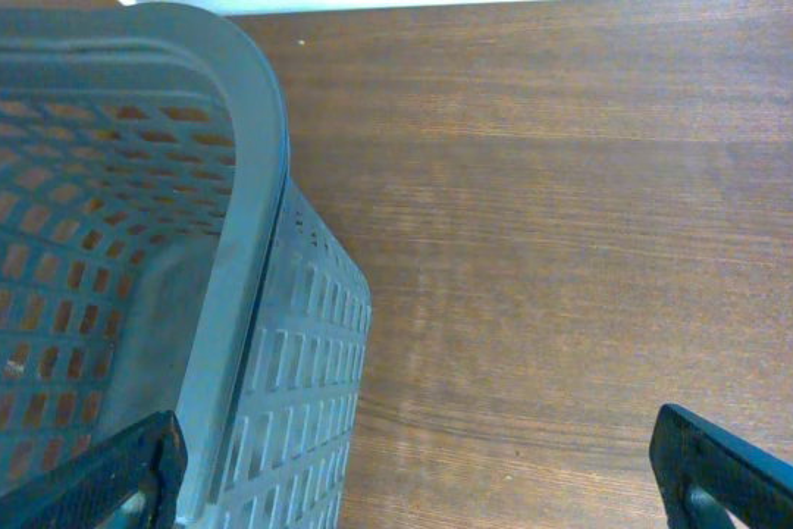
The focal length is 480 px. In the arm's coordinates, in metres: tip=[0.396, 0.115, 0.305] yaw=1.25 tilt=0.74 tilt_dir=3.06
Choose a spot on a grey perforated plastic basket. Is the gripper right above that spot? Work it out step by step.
Grey perforated plastic basket: at (160, 287)
Spot straight below the gripper: (500, 401)
Gap right in the picture ≈ -0.315 m
Gap up in the picture ≈ 0.102 m
Picture right, in the arm's axes = (cos(yaw), sin(yaw)) = (cos(1.25), sin(1.25)) = (0.315, 0.949)
Picture up, in the arm's axes = (-sin(yaw), cos(yaw)) = (-0.949, 0.315)
Move = gap right × picture right + gap up × picture up = -0.315 × (0.315, 0.949) + 0.102 × (-0.949, 0.315) = (-0.196, -0.267) m
Goal = tip + move = (0.396, 0.115) + (-0.196, -0.267) = (0.200, -0.152) m
Length of the move = √((-0.196)² + (-0.267)²) = 0.331 m
Lined up (within 0.02 m)? 0.331 ≥ 0.02, so no
